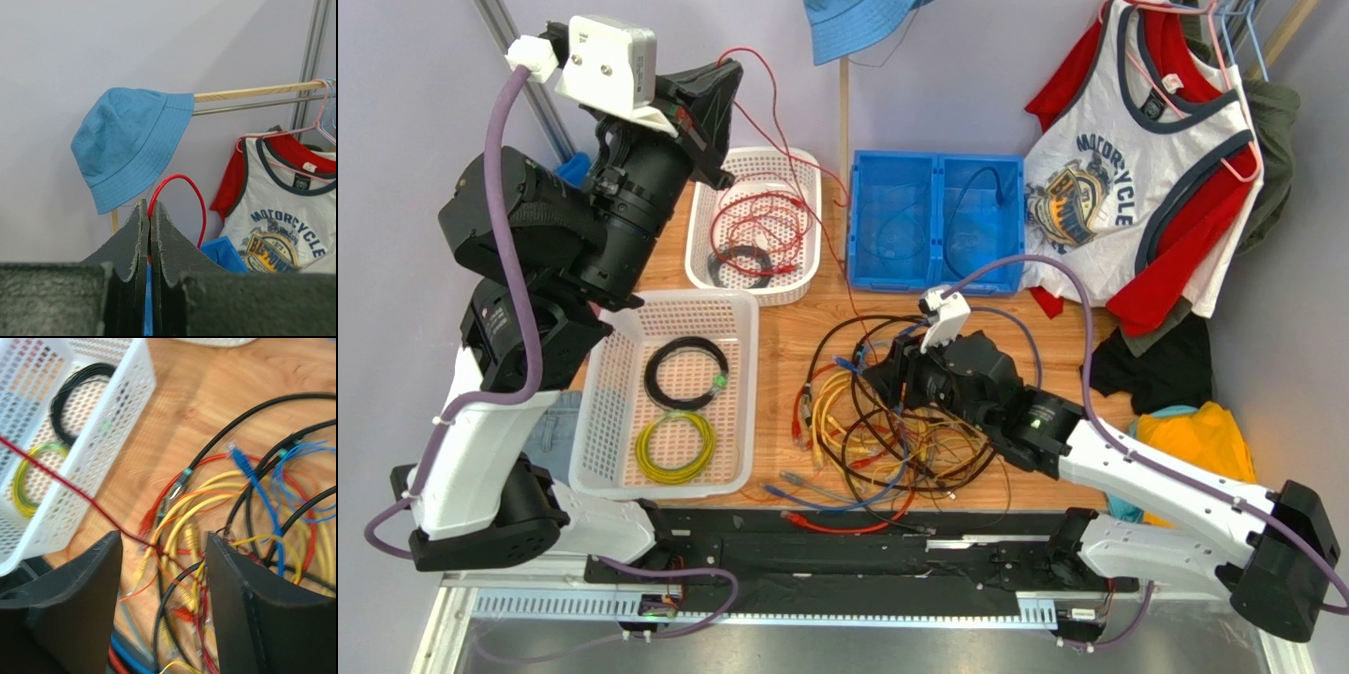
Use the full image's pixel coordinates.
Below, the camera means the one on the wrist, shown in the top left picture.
How much length does the blue hat at [130, 144] have? Tell me briefly.
The actual length of the blue hat at [130, 144] is close to 21.7 centimetres.
Tell me the width of the blue hat at [130, 144] in the real world. Tell me briefly.
In reality, the blue hat at [130, 144] is 15.5 centimetres wide.
